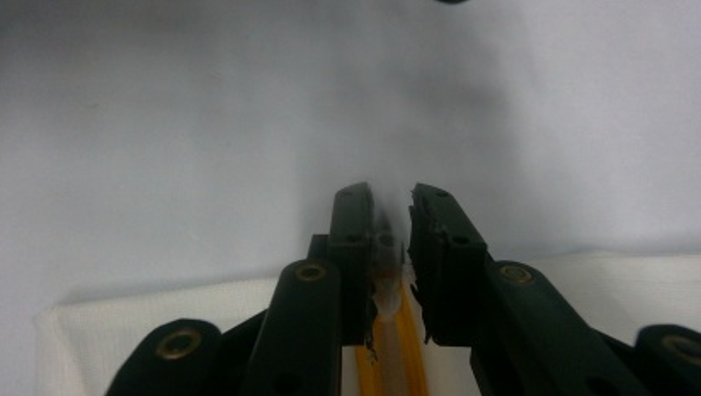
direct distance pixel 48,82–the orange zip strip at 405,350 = 0.142 m
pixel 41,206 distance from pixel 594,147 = 0.182 m
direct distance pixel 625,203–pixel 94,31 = 0.190 m
